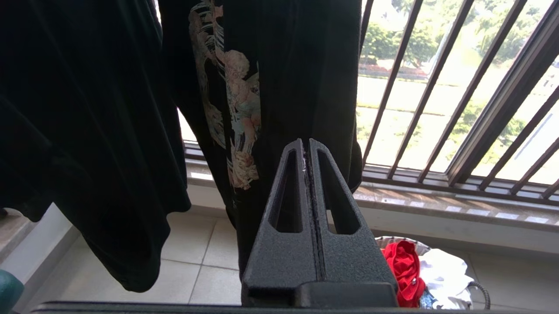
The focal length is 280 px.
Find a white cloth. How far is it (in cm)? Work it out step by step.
Pixel: (445, 278)
Endpoints: (422, 279), (472, 279)
Span in pixels = 472 - 422 = 50 px
True span ~ 14.6 cm
Depth = focal length * true span / span in pixels = 280 * 14.6 / 50 = 81.8 cm
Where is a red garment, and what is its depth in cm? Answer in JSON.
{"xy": [400, 255], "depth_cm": 87.5}
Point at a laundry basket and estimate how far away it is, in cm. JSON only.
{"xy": [420, 244], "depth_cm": 95.0}
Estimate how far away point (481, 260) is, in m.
1.282
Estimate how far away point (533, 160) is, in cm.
108.4
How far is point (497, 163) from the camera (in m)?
1.089
